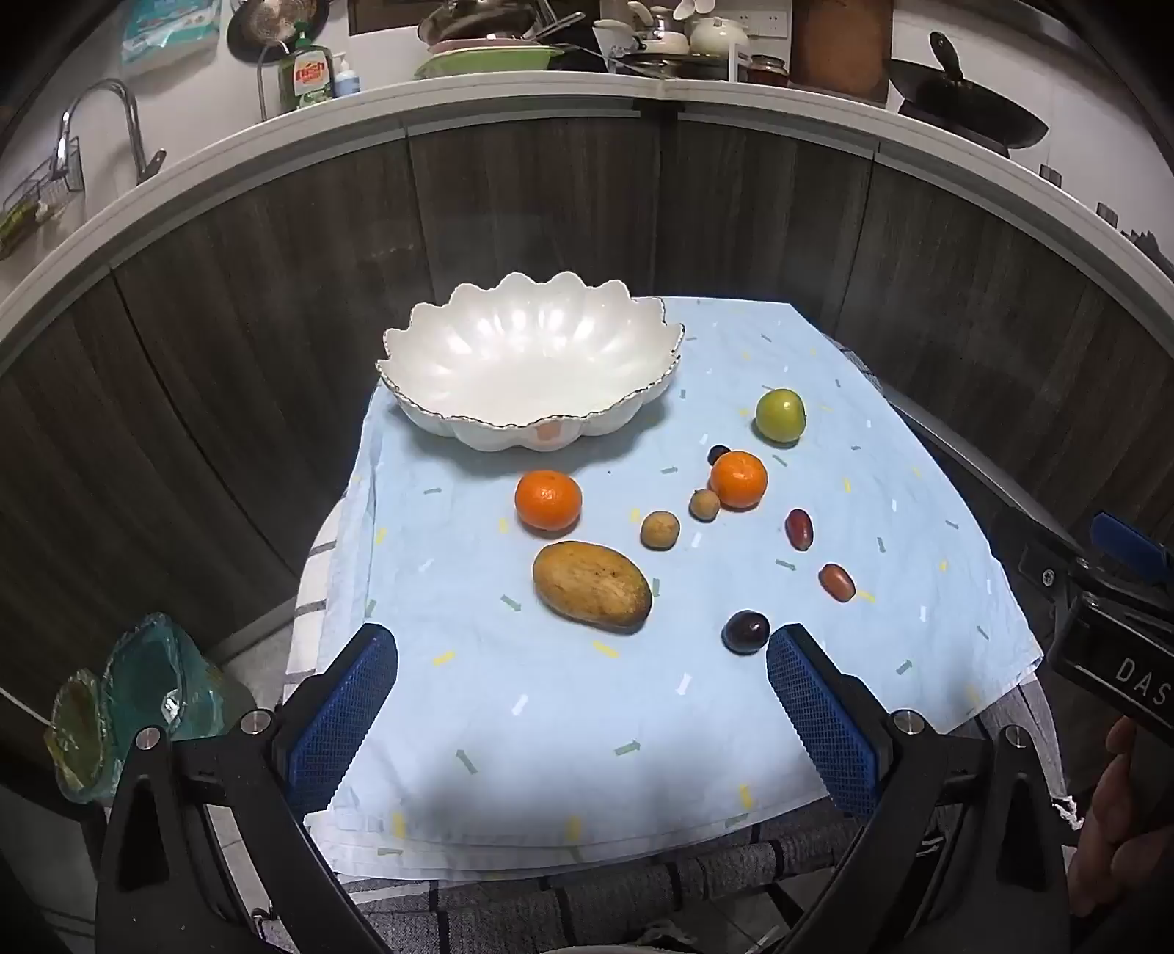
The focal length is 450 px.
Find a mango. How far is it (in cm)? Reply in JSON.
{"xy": [593, 595], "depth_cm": 25.6}
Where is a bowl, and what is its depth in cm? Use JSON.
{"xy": [529, 360], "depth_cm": 46.7}
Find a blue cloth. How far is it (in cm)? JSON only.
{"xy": [514, 698], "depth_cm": 24.1}
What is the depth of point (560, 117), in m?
0.48
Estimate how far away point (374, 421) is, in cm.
40.4
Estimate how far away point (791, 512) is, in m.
0.32
